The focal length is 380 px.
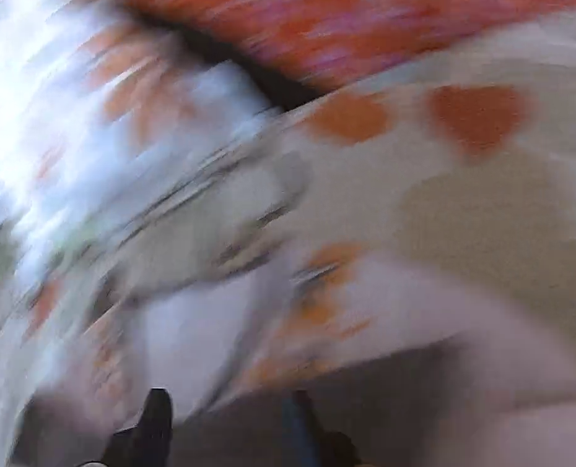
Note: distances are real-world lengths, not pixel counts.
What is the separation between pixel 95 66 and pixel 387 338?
34.8 centimetres

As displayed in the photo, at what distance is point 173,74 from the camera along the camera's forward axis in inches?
14.10

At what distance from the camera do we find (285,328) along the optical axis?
21.7 centimetres

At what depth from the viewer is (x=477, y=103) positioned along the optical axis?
0.25 m

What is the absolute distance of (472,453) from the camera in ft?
0.42

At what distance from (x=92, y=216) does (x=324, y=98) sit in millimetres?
288

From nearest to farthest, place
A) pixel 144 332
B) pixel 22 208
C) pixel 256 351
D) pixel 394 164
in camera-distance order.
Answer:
1. pixel 256 351
2. pixel 394 164
3. pixel 144 332
4. pixel 22 208

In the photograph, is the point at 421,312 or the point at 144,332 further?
the point at 144,332

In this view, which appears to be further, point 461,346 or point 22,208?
point 22,208

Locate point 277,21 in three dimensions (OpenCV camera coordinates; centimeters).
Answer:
(-0.2, -22.2, 35.4)

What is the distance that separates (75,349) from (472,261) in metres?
0.38

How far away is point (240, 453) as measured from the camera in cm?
17.9

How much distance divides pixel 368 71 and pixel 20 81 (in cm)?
37.7

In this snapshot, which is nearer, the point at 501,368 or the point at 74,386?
the point at 501,368

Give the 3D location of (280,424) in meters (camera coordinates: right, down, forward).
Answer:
(-0.002, 0.099, 0.181)

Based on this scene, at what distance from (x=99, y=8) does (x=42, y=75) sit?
0.303ft

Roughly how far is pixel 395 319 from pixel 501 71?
231mm

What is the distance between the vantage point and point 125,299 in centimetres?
34.2

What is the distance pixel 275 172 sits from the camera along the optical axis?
1.071 feet

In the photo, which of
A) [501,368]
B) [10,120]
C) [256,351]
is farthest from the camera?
[10,120]

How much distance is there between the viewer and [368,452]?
0.498 ft

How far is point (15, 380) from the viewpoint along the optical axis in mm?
378

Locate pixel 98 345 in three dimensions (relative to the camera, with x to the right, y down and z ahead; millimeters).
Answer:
(-184, 106, 326)
